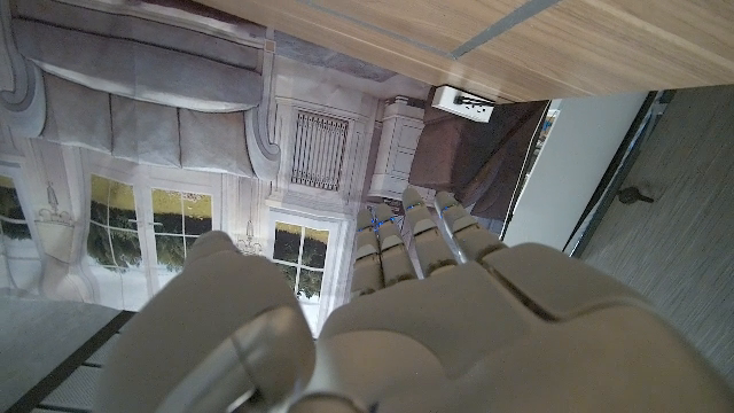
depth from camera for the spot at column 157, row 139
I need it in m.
0.682 m.
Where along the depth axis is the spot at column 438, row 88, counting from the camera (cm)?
67.3 cm.
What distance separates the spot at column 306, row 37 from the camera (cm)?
61.5 cm.
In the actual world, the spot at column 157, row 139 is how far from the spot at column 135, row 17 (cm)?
25.8 cm.
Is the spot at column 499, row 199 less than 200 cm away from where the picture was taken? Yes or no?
Yes.
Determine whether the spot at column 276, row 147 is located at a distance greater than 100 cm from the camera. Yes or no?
No.
